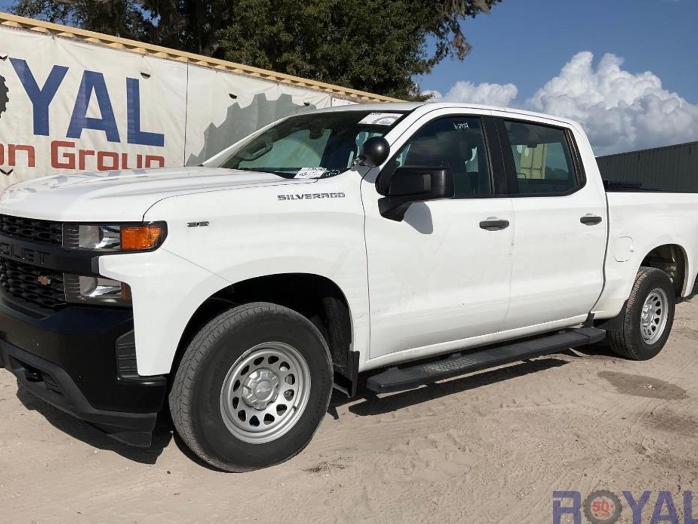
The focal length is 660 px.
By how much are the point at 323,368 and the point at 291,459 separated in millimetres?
544

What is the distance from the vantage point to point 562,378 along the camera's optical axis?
5.32 meters

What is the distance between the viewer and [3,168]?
6825 mm

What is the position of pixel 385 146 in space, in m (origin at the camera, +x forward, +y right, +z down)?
(3.53, 0.19, -0.61)

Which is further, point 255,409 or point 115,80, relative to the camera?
point 115,80

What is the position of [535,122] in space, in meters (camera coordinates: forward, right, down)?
(4.92, 1.37, -1.03)

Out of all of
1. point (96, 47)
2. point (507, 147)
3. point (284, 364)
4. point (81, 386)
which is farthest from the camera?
point (96, 47)

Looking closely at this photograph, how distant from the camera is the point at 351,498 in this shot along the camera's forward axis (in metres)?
3.22

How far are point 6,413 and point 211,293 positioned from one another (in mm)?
1939

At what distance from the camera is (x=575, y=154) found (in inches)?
203

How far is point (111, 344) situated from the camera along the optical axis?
9.37 ft

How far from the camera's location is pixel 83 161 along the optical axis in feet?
24.1

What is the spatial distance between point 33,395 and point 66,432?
52cm

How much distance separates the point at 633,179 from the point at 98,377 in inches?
829

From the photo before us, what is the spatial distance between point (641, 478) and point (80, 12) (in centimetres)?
1928

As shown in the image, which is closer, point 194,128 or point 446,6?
point 194,128

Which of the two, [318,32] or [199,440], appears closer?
[199,440]

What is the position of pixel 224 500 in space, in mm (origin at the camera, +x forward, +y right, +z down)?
(3126, -594, 1132)

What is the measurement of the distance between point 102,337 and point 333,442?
5.16 ft

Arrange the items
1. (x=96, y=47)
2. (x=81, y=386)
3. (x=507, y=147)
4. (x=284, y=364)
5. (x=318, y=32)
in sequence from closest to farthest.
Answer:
(x=81, y=386) → (x=284, y=364) → (x=507, y=147) → (x=96, y=47) → (x=318, y=32)

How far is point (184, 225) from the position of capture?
2960 mm

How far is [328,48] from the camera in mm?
17601

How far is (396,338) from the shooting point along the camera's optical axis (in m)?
3.83
